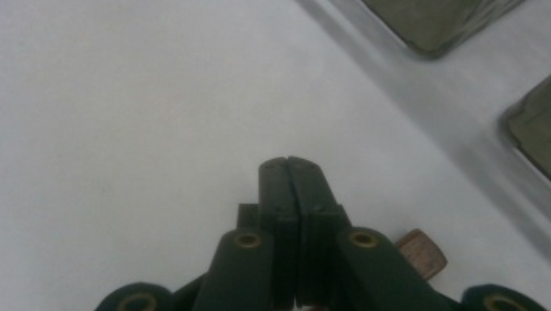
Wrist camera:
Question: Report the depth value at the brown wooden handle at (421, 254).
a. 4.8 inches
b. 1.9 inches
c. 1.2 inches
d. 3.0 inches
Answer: a.

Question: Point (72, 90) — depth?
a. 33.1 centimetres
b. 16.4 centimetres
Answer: b.

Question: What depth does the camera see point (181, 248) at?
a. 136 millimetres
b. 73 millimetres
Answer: a.

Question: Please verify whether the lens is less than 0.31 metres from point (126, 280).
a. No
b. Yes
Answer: b.

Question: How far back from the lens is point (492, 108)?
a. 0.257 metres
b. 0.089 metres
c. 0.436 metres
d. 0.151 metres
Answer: d.

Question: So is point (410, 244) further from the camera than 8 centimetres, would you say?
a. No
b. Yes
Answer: b.

